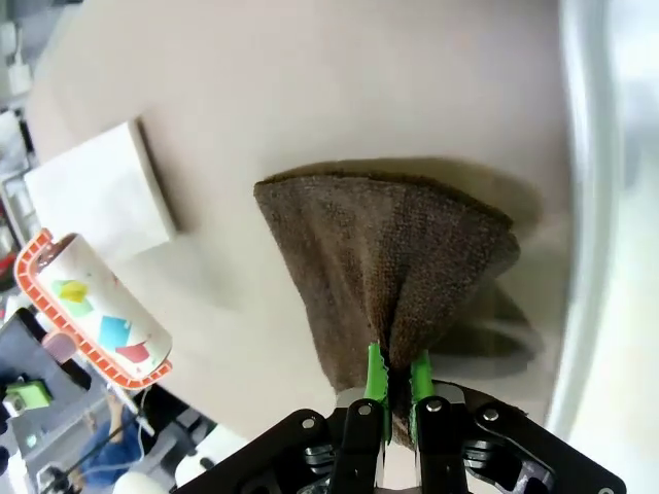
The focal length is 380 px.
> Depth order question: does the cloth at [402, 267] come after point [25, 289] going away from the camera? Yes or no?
No
